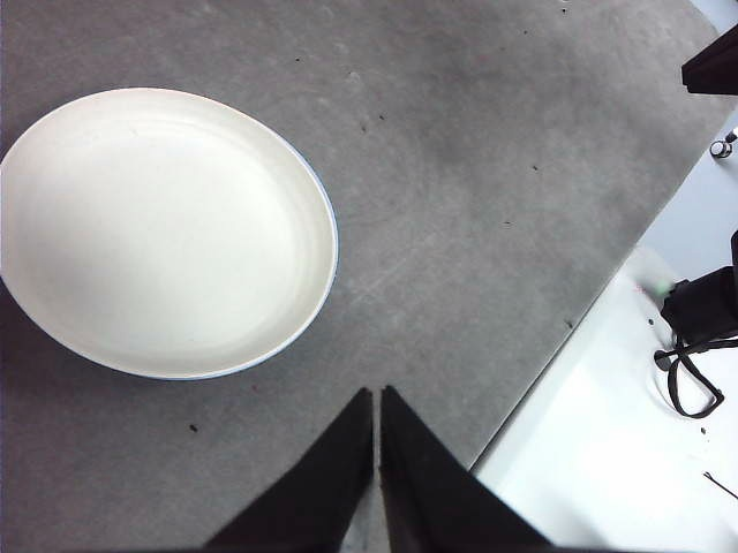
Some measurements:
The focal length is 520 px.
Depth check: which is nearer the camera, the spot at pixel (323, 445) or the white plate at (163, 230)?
The spot at pixel (323, 445)
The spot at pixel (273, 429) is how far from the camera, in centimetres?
33.8 cm
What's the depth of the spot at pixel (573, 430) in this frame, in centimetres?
42.5 cm
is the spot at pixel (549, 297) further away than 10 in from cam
Yes
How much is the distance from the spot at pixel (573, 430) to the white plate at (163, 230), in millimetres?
346 mm
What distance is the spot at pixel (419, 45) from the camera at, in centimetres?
52.5 cm
